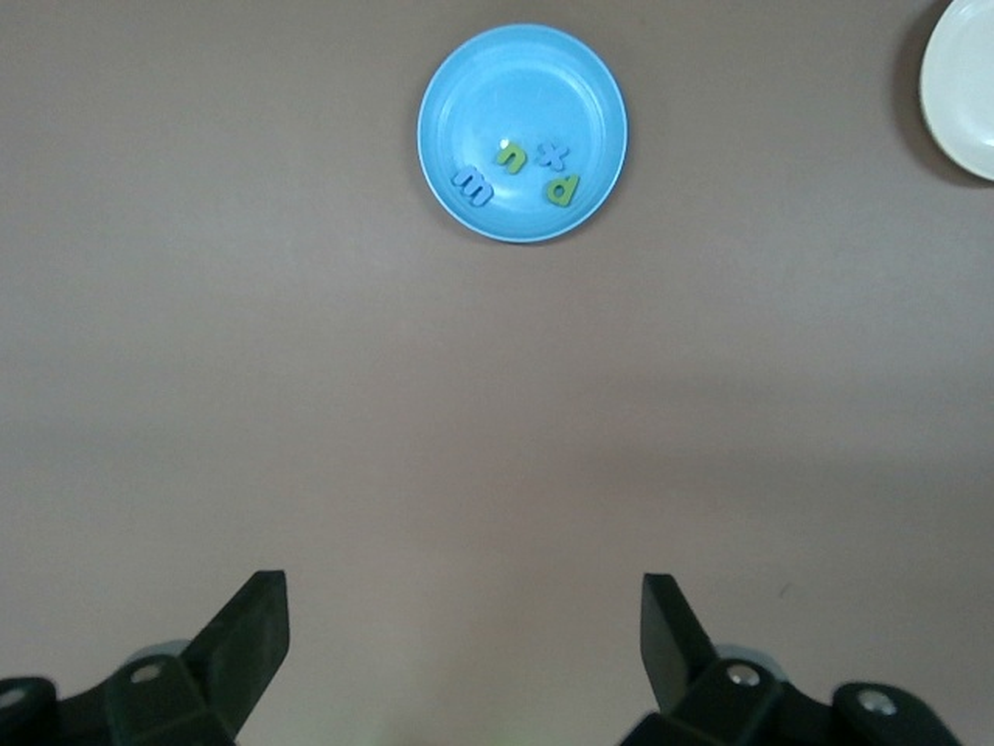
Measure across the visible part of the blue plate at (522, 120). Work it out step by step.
Actual size ≈ 19.8 cm
Edges: (418, 133), (626, 133)
Apparent size = 626 - 418 = 208 px
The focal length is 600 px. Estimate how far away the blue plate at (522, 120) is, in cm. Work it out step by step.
Depth = focal length * actual size / apparent size = 600 * 19.8 / 208 = 57.1 cm
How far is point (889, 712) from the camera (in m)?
0.093
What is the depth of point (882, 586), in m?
0.648
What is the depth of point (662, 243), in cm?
60.4
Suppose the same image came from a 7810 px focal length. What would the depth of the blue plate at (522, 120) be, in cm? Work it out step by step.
Depth = focal length * actual size / apparent size = 7810 * 19.8 / 208 = 743.5 cm
